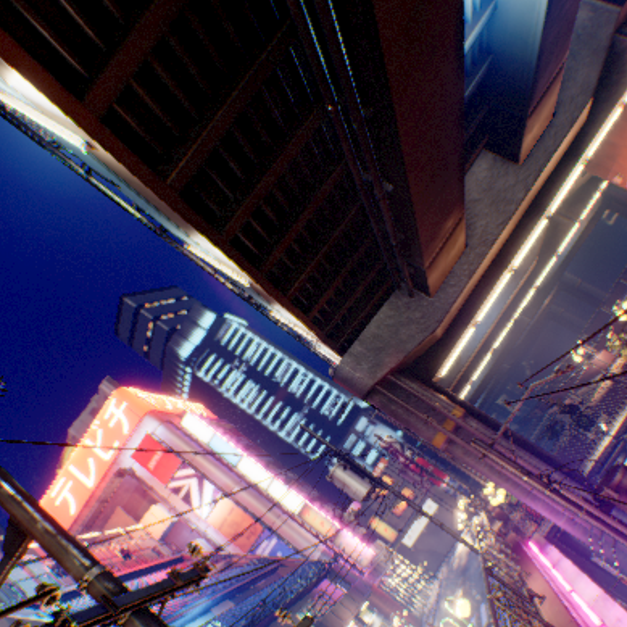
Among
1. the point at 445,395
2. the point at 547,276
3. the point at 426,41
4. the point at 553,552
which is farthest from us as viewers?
the point at 547,276

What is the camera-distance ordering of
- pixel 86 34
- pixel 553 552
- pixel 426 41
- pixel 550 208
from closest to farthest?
pixel 86 34, pixel 426 41, pixel 553 552, pixel 550 208

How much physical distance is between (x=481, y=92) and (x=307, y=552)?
33832 millimetres

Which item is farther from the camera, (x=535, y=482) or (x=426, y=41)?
(x=535, y=482)

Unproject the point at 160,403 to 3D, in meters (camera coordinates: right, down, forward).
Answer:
(-14.89, 9.04, 49.87)

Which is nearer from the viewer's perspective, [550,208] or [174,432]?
[550,208]

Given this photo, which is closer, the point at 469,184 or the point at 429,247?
the point at 429,247

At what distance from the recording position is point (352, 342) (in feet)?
63.4

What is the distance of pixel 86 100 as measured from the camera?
20.6 ft

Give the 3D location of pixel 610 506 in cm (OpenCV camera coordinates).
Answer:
(643, 421, 1053)

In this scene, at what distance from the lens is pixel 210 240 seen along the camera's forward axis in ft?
30.3

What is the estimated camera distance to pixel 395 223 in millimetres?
13692

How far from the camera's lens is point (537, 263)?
3261 centimetres

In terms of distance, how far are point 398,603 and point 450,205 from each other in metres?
33.1

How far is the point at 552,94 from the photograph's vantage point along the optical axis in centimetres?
1730

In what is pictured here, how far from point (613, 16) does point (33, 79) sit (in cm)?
2028

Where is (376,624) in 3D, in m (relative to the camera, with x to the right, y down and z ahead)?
(3.99, 19.73, 30.09)

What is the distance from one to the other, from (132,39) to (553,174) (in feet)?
56.3

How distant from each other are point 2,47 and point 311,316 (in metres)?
9.91

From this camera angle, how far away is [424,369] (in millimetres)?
18777

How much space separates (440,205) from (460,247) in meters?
4.48

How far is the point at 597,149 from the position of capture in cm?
2760

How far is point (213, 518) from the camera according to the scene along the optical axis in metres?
40.2
